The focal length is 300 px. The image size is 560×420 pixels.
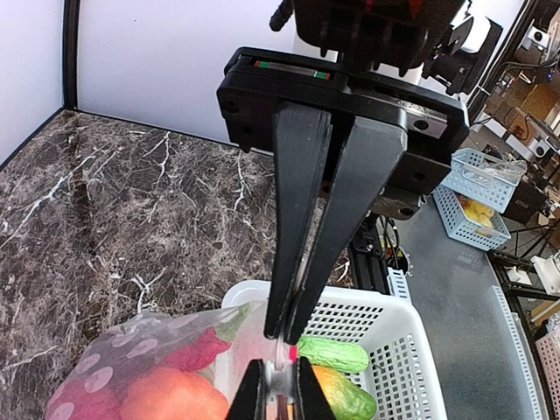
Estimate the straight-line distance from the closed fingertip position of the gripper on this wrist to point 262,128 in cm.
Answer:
9.6

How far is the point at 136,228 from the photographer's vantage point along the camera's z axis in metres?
0.446

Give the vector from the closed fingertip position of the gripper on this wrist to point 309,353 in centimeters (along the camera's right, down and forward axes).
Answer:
(4.3, 12.2, 24.9)

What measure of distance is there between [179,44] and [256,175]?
34.8cm

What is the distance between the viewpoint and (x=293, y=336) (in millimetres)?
92

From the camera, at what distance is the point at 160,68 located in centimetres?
61.3

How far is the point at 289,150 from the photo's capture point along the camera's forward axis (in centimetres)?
9.4

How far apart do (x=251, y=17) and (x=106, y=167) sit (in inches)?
16.82

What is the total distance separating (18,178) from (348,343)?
24.54 inches

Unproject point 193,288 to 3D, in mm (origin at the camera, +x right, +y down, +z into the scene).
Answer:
(-112, 110, 409)

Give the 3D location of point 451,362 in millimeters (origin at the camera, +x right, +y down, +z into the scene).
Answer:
(330, 279, 436)

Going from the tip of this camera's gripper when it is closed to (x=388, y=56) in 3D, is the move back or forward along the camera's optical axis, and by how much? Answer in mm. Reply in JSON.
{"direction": "back", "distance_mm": 29}

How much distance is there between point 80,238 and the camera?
0.396 m

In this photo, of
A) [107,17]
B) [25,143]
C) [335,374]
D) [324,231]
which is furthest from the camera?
[107,17]

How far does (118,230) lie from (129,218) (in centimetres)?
3.1

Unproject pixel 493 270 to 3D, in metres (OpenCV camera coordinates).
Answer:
(0.623, 0.168, 0.680)

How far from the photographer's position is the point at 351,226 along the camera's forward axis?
0.090m

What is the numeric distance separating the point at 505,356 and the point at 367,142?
2.347ft

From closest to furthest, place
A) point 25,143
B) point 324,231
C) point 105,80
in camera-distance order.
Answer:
1. point 324,231
2. point 25,143
3. point 105,80

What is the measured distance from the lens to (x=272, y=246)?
0.510 metres

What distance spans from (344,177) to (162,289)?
0.367 metres

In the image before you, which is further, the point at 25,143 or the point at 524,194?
the point at 524,194

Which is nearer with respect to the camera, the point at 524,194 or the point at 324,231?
the point at 324,231

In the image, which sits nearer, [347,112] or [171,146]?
[347,112]

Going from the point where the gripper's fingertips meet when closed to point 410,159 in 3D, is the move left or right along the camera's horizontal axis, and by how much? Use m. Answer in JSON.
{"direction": "right", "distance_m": 0.054}

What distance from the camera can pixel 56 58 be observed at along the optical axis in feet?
1.716

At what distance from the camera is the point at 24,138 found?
50.2cm
